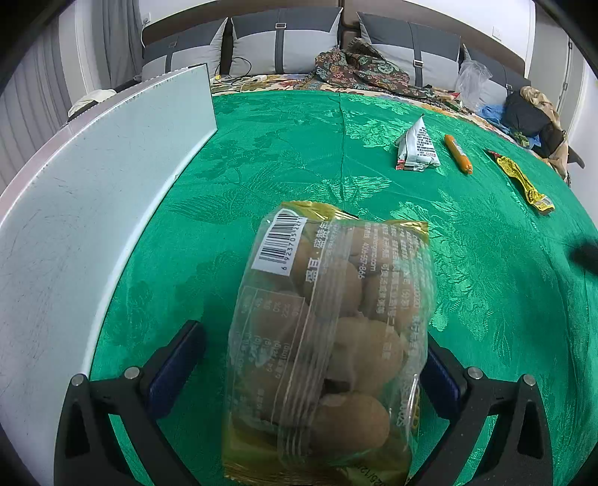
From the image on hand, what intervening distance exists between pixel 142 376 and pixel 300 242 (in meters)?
0.079

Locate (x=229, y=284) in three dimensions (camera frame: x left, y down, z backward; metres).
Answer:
(0.043, 0.016, -0.130)

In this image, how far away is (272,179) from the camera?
0.620 ft

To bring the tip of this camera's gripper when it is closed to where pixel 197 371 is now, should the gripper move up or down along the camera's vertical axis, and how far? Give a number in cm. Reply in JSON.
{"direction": "down", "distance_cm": 2.4}

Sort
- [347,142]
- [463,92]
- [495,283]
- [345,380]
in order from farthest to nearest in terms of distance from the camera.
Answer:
[463,92], [347,142], [495,283], [345,380]

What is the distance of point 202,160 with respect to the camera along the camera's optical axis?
21.6 centimetres

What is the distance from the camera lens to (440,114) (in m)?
0.365

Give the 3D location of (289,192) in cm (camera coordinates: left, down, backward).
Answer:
(1.0, -5.1, -17.8)

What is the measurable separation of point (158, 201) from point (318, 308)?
17.8 centimetres

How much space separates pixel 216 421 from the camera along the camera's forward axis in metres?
0.085

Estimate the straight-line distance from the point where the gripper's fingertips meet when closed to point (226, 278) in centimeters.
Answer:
5.0

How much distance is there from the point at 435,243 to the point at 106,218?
23.5 centimetres

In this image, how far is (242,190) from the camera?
182mm

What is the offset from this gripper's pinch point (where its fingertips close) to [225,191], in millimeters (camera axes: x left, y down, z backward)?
(64, -90, -50)

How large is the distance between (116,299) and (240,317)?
0.117 metres

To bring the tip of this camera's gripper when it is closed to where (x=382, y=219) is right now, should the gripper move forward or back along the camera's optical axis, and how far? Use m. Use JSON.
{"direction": "forward", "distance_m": 0.030}

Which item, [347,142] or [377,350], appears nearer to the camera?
[377,350]

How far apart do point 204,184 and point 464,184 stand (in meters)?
0.266

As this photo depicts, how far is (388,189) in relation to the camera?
18.3 cm

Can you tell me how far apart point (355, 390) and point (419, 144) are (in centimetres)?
22.3

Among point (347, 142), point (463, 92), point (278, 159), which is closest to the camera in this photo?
point (278, 159)

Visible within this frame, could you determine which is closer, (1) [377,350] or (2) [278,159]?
(1) [377,350]

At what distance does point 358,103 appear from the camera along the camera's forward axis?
13.14 inches

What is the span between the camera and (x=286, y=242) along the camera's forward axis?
0.284ft

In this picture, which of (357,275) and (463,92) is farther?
(463,92)

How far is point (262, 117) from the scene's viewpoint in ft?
0.937

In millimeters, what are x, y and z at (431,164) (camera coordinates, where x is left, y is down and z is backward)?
(-136, -98, -201)
